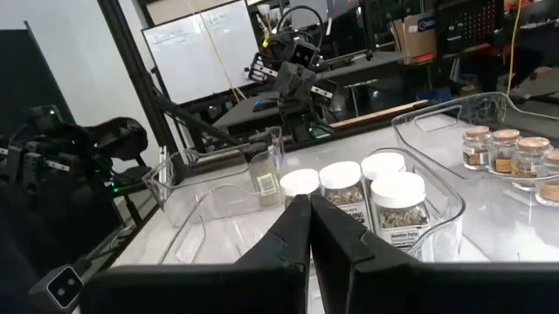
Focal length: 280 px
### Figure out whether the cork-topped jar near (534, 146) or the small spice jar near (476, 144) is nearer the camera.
The cork-topped jar.

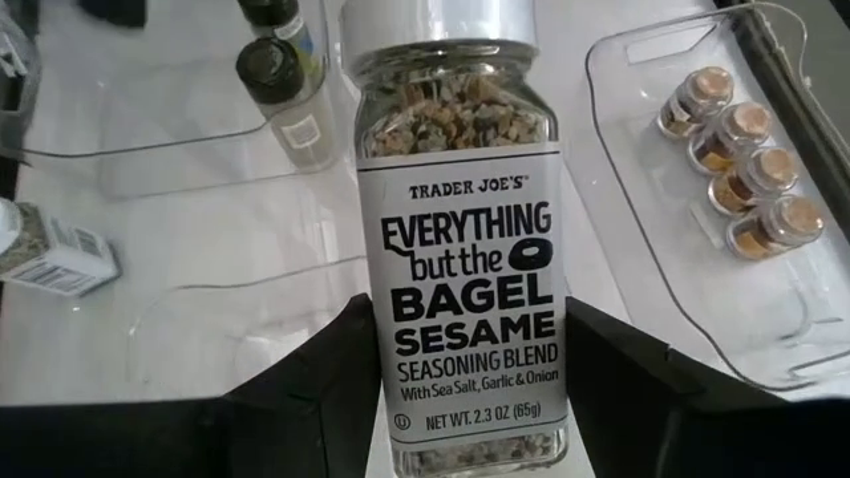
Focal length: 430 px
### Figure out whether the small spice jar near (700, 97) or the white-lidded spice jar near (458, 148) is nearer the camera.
The white-lidded spice jar.

